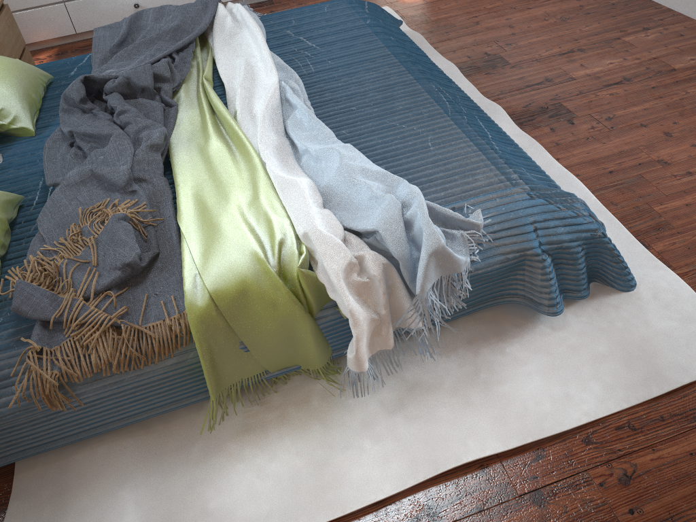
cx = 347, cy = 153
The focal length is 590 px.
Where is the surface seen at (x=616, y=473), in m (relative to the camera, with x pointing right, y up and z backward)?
(0.57, -0.68, -1.26)

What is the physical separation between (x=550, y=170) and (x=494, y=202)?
63 cm

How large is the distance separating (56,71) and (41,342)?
1623 millimetres

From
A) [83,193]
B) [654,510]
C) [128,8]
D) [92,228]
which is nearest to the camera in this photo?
[654,510]

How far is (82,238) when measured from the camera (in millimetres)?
1523

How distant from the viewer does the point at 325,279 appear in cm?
137

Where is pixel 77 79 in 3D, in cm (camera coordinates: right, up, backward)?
(-89, 24, -196)

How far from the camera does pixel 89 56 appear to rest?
271 centimetres

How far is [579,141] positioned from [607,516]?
135 cm

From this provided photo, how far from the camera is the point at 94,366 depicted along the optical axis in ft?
4.34

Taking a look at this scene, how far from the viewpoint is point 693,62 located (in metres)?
2.63

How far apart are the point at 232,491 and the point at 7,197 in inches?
41.0

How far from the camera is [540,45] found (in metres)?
2.95

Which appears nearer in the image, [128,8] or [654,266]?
[654,266]

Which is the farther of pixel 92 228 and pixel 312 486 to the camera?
pixel 92 228

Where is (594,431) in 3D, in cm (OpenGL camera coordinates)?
(56, -63, -134)

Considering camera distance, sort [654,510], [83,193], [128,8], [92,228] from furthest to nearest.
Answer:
[128,8]
[83,193]
[92,228]
[654,510]

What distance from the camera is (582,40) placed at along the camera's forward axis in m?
2.94

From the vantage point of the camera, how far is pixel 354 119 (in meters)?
1.99

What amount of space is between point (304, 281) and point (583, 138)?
1.39 meters

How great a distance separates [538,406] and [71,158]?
146 centimetres

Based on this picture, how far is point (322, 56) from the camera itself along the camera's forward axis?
2.43 metres

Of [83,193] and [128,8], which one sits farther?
[128,8]
